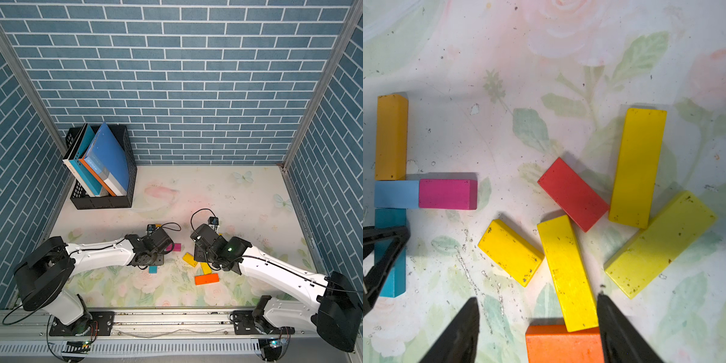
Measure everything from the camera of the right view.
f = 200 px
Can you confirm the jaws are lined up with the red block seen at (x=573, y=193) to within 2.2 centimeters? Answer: No
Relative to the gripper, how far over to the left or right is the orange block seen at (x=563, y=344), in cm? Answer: 2.7 to the right
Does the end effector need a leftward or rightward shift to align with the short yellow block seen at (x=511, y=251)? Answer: left
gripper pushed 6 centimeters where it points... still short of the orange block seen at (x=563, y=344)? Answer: No
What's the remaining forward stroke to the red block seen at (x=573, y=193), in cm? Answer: 9.4
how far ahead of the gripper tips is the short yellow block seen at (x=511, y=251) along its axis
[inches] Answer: 3.2
